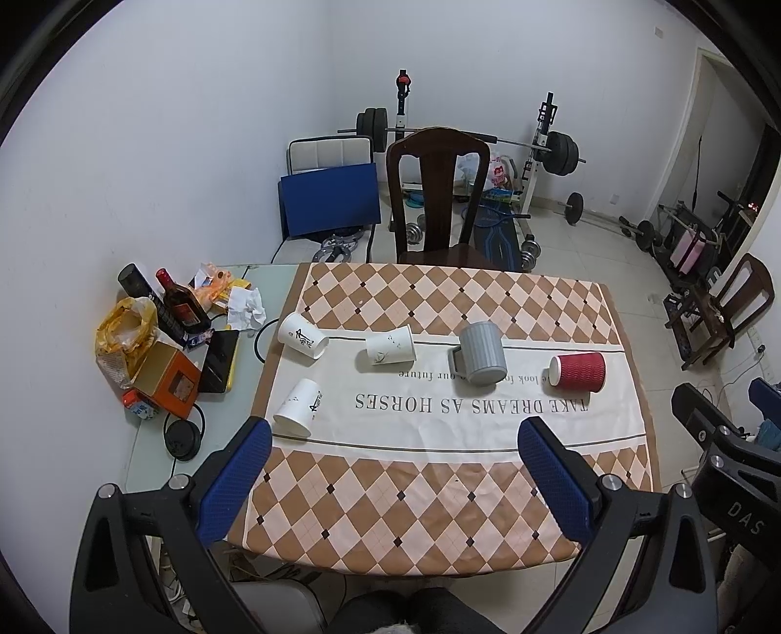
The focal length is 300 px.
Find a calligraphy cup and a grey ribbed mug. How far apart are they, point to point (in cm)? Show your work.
Calligraphy cup: at (297, 333), depth ≈ 57.3 cm
Grey ribbed mug: at (478, 362), depth ≈ 52.3 cm
Difference in the image plane ≈ 34.7 cm
Depth difference = 57.3 - 52.3 = 5.0 cm
Distance = sqrt(difference in the image plane^2 + depth difference^2) = sqrt(34.7^2 + 5.0^2) = 35.1 cm
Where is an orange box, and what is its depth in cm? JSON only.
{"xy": [166, 377], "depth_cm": 45.4}
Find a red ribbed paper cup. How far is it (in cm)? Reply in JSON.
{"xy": [579, 373], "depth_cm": 50.9}
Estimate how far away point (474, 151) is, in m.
1.000
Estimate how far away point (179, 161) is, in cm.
53.6
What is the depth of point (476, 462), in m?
0.483
